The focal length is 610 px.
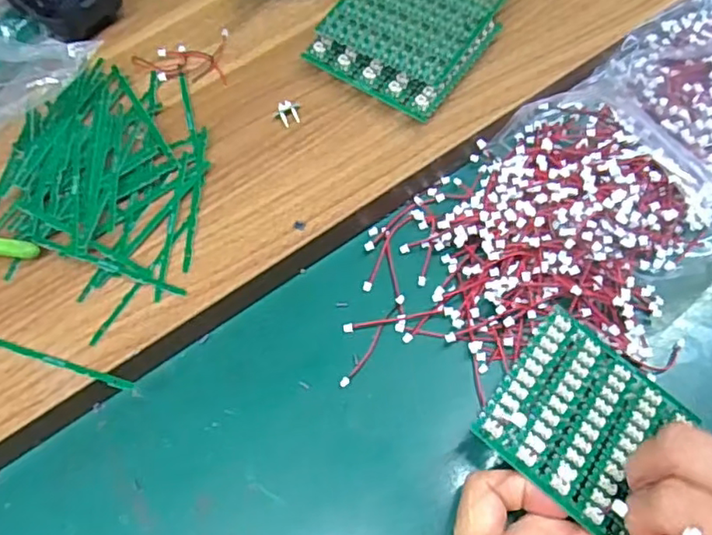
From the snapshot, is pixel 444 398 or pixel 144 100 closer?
pixel 444 398

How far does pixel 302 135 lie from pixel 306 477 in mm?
184

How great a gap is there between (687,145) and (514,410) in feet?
0.570

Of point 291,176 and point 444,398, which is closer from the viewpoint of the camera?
point 444,398

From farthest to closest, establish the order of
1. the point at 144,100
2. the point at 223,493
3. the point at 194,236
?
the point at 144,100 → the point at 194,236 → the point at 223,493

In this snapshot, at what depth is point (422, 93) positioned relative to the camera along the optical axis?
334mm

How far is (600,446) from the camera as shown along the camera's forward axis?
0.854 feet

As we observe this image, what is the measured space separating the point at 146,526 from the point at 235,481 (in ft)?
0.154

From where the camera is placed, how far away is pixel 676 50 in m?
0.350

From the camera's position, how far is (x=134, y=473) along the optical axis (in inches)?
12.15

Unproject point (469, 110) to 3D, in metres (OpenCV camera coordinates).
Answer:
(0.064, -0.089, 0.343)

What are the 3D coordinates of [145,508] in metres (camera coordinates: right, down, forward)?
(-0.102, 0.118, 0.301)

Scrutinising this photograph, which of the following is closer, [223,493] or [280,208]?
[223,493]

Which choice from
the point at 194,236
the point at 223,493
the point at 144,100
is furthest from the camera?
the point at 144,100

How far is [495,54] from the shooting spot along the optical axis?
0.358 metres

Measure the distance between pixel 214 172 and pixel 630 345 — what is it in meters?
0.239

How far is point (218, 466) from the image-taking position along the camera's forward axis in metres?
0.305

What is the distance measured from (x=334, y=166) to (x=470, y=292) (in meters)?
0.102

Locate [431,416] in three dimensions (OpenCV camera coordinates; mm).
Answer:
(38, 75, 301)

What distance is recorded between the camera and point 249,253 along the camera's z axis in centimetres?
32.1

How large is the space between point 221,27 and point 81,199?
13.9 cm

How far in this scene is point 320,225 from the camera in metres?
0.324

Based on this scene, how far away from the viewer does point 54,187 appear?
34.3 cm
